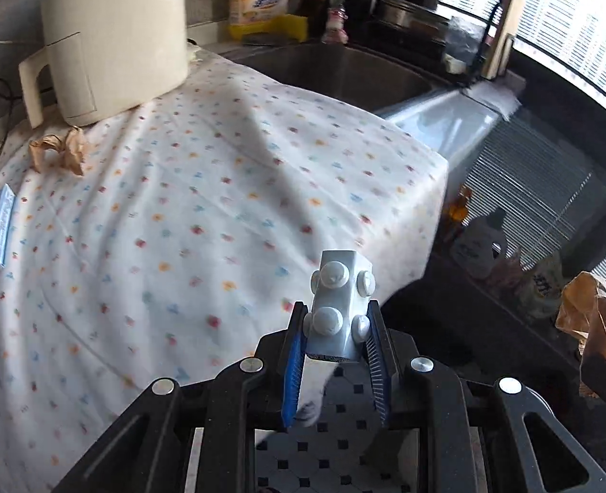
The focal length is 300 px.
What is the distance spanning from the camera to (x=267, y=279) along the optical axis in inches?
7.16

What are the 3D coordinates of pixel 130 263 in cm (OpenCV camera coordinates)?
(-12.1, 1.3, 18.1)

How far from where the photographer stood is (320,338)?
9.8cm

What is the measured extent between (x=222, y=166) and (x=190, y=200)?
0.047 meters

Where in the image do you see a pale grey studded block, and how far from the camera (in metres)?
(340,308), 0.101 metres

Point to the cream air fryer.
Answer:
(115, 21)

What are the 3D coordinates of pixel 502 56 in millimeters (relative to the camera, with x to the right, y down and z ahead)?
(376, -370, 381)

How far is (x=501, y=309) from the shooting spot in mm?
782

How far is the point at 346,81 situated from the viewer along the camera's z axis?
1.843 feet

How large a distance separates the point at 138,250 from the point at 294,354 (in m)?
0.155

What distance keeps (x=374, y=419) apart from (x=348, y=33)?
1.180 metres

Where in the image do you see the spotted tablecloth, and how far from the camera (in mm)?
(181, 227), 204 mm

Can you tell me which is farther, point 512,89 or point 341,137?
point 512,89

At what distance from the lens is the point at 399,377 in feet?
0.242

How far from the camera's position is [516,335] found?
778mm

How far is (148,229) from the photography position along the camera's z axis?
0.200m

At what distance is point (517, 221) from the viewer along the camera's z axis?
71.3 centimetres

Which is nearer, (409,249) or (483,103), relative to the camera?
(409,249)

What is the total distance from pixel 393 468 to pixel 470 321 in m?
0.610

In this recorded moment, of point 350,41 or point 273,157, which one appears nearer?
point 273,157
